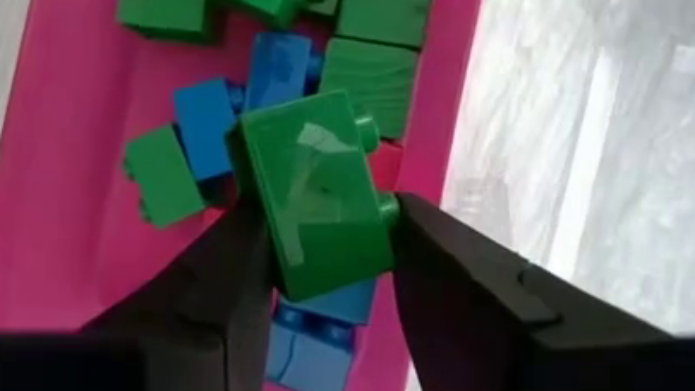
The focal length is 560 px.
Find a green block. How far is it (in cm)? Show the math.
Location: (320, 191)
Edge pixels: (264, 209), (371, 180)
Apparent size = sqrt((371 - 264)**2 + (209 - 180)**2) = 111 px
Actual size ~ 1.8 cm
Depth = focal length * actual size / apparent size = 560 * 1.8 / 111 = 9.1 cm
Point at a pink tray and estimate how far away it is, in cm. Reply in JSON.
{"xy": [72, 156], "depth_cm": 21.1}
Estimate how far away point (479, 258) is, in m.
0.07
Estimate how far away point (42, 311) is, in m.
0.20
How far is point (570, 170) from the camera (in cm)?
20.3
